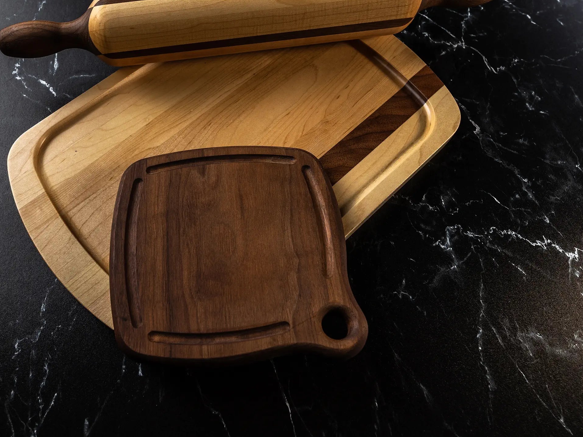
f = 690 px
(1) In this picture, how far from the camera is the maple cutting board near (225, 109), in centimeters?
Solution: 65.1 cm
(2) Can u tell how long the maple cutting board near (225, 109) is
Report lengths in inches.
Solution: 16.1 in
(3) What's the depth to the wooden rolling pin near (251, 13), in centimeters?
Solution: 62.0 cm
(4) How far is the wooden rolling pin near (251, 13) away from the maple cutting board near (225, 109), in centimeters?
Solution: 9.0 cm
